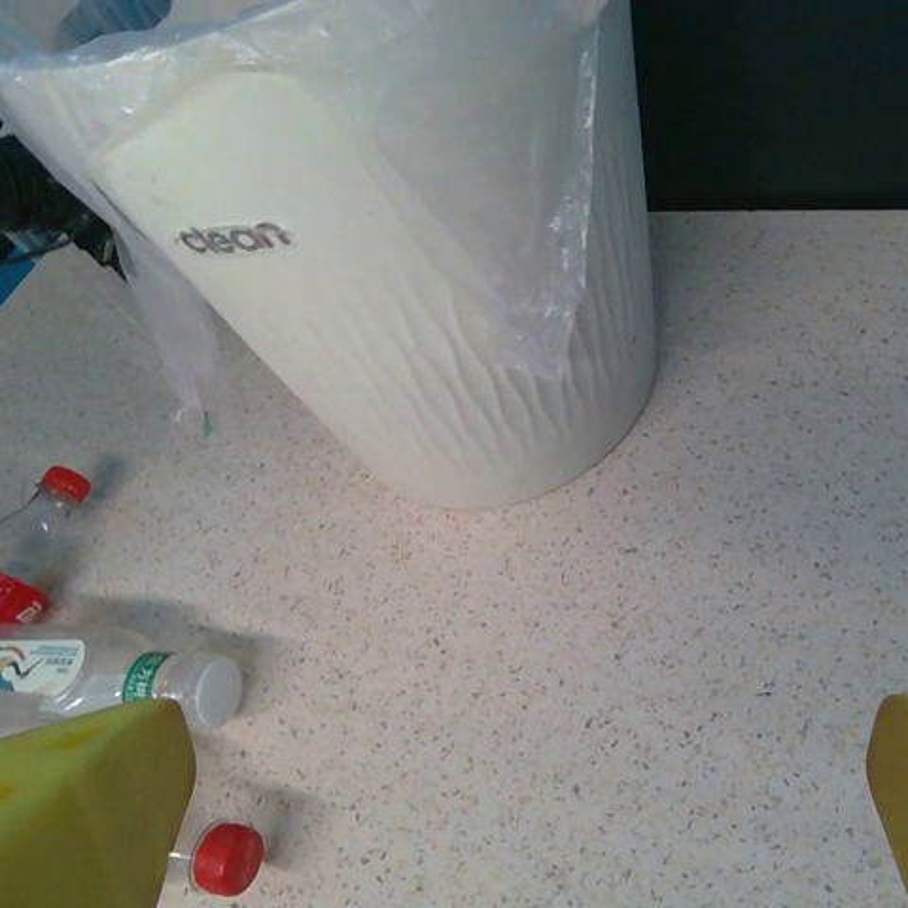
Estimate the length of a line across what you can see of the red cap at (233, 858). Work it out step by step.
Actual size: about 3.3 cm
Endpoints: (190, 858), (263, 858)
Apparent size = 263 - 190 = 73 px
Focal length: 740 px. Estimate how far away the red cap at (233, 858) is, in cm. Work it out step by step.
Distance from the camera = focal length * actual size / apparent size = 740 * 3.3 / 73 = 33.5 cm
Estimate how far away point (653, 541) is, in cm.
41.3
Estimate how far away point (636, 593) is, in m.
0.40
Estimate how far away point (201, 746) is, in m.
0.42
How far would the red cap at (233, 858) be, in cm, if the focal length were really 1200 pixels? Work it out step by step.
Distance from the camera = focal length * actual size / apparent size = 1200 * 3.3 / 73 = 54.2 cm
